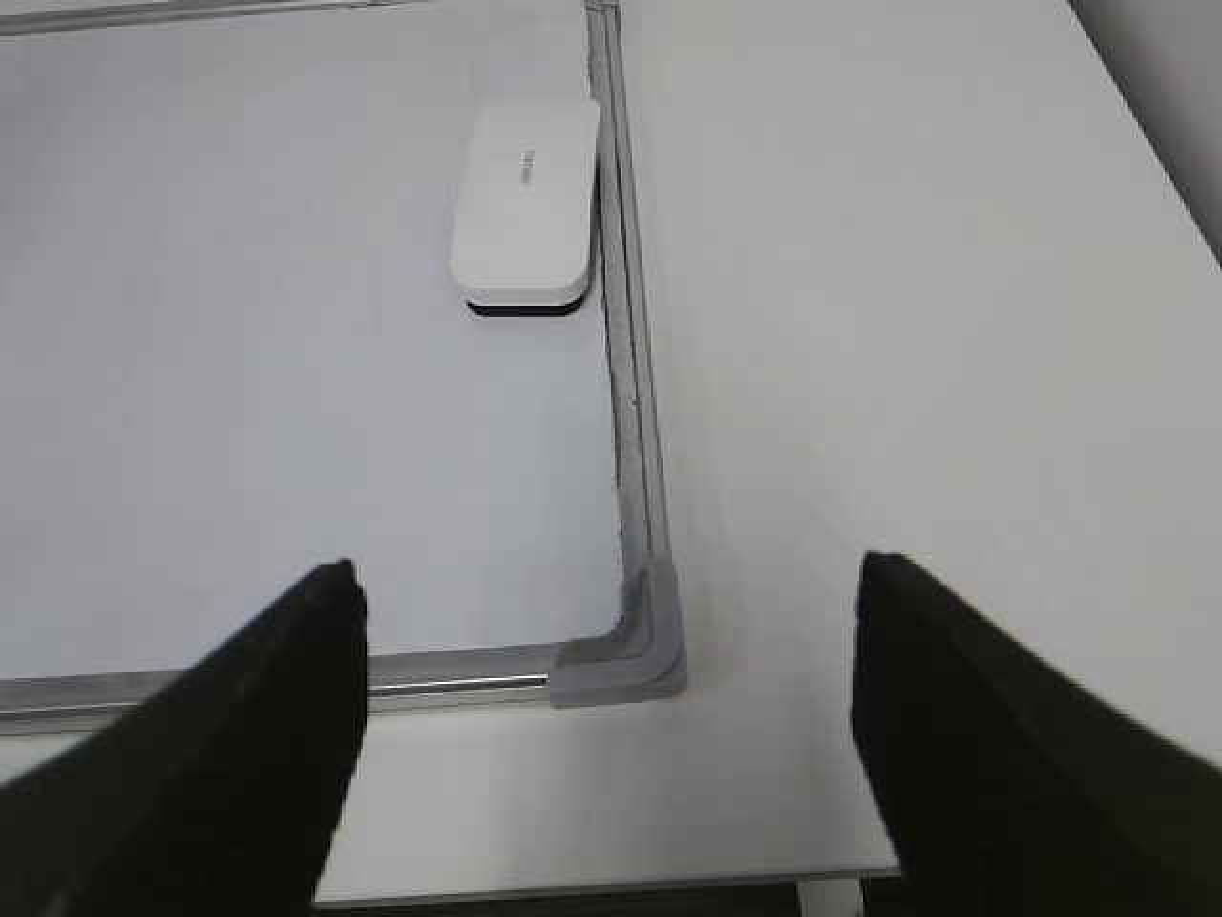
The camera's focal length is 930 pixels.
Q1. Depth to the eraser at (529, 209), please. Reply in plain English.
A1. Maybe 45.8 cm.

Q2. Would a 20 cm slot accommodate the eraser at (529, 209) widthwise?
A2. yes

